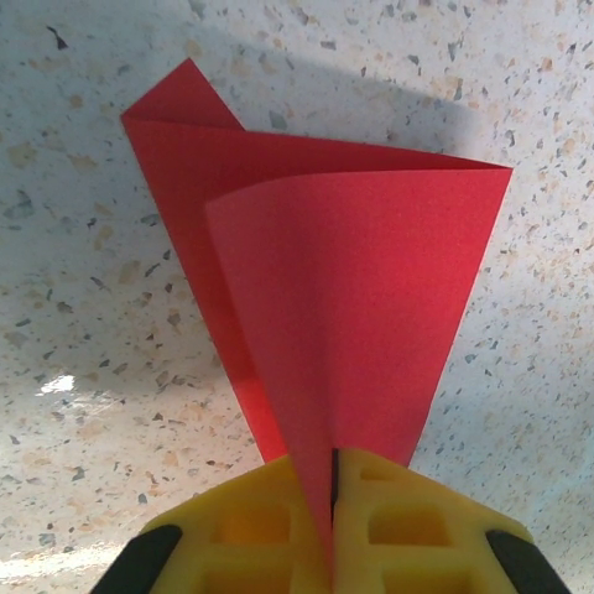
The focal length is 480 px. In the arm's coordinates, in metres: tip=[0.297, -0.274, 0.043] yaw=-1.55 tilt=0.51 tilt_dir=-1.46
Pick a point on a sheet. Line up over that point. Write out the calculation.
Sheet: at (339, 285)
Going straight down, the gripper lands at: (275, 395)
Error right in the picture ≈ 0.018 m
Error up in the picture ≈ 0.026 m
Picture right, in the arm's axes = (cos(yaw), sin(yaw)) = (cos(-1.55), sin(-1.55)) = (0.021, -1.000)
Picture up, in the arm's axes = (-sin(yaw), cos(yaw)) = (1.000, 0.021)
Move = error right × picture right + error up × picture up = 0.018 × (0.021, -1.000) + 0.026 × (1.000, 0.021) = (0.026, -0.017) m
Goal = tip + move = (0.297, -0.274) + (0.026, -0.017) = (0.323, -0.291) m
Distance to move = √(0.026² + (-0.017)²) = 0.031 m
Lined up before the move (within 0.02 m)? 0.031 ≥ 0.02, so no
